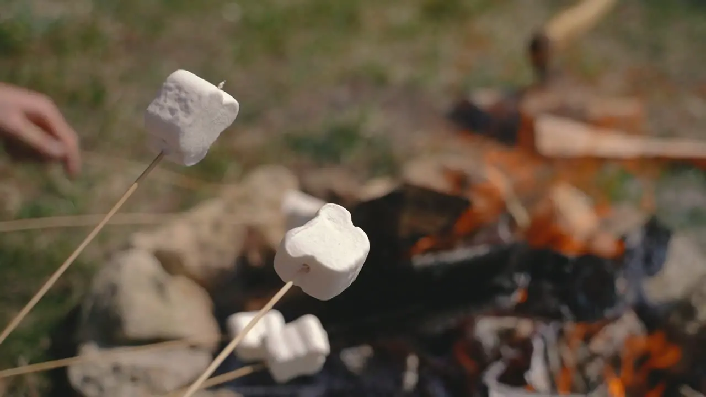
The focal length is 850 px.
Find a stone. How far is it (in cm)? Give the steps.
Position in the image: (222, 227)
Endpoints: (161, 263), (298, 181)
Size in the image = √((298 - 161)² + (263 - 181)²) = 160 px
Real size ≈ 15.3 cm
Distance = focal length · real size / size in the image = 850 · 15.3 / 160 = 81.3 cm
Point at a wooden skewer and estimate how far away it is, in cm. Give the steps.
Position in the image: (226, 377)
Endpoints: (167, 395), (265, 365)
Size in the image = √((265 - 167)² + (395 - 365)²) = 102 px
Real size ≈ 8.2 cm
Distance = focal length · real size / size in the image = 850 · 8.2 / 102 = 68.3 cm
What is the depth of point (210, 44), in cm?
116.1
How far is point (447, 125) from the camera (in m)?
1.11
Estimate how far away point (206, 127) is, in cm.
57.6
